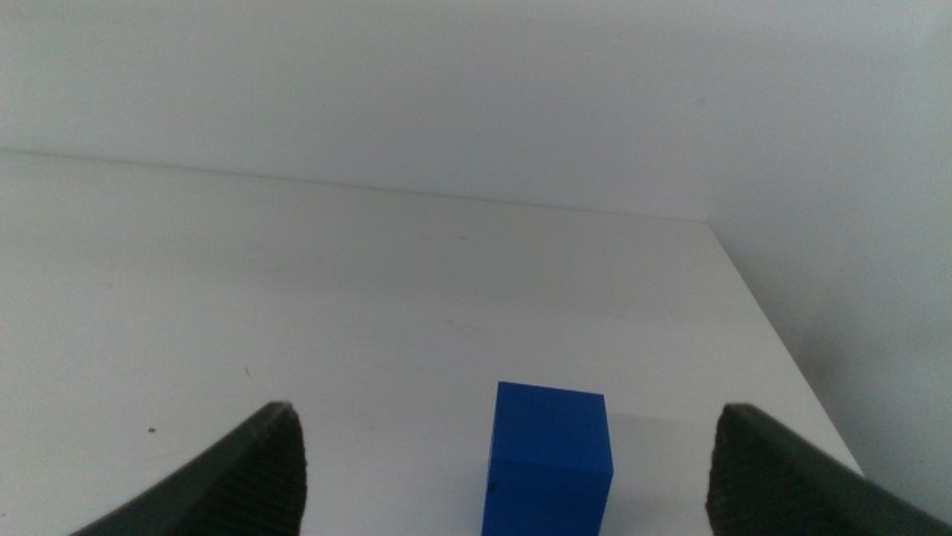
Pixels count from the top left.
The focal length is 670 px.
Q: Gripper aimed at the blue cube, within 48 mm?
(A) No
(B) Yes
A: (A)
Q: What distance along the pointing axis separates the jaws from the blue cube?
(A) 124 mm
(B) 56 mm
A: (A)
